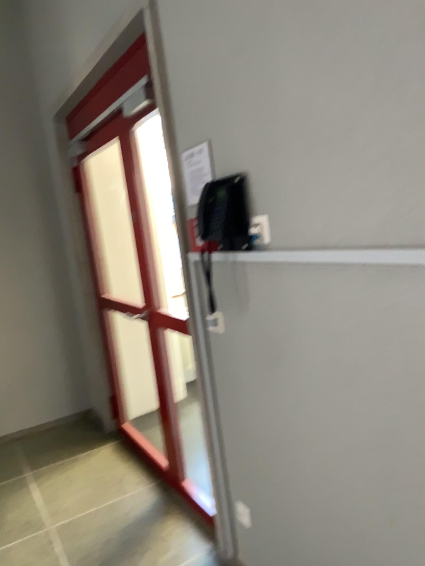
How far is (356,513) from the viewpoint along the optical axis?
4.36 ft

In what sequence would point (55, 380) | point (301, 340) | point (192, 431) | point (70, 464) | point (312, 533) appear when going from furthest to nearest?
point (55, 380) > point (192, 431) > point (70, 464) > point (312, 533) > point (301, 340)

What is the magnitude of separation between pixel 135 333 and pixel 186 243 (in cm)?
204

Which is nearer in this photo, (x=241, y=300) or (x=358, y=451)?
(x=358, y=451)

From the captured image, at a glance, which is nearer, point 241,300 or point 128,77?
point 241,300

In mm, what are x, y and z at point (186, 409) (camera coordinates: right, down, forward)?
(-232, 1082, 3967)

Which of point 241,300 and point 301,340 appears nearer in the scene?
point 301,340

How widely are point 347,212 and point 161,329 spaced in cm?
160

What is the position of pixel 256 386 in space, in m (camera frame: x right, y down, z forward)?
(0.16, 0.38, 1.67)

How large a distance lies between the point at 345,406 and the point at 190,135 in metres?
1.11

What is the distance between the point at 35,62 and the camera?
3545mm

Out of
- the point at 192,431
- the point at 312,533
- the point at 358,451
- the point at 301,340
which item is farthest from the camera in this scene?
the point at 192,431

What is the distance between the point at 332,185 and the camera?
1187 millimetres

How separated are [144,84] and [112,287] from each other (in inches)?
83.9

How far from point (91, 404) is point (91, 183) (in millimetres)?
1867

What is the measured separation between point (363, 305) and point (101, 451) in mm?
2748

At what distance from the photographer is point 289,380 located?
1493 millimetres

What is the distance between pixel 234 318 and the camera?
5.66 ft

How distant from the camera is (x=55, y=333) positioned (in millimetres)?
3904

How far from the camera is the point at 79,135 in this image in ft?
10.2

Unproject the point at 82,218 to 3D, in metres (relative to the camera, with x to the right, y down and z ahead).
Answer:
(-0.91, -0.43, 3.25)

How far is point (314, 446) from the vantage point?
1.45 m

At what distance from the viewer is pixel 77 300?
12.9ft
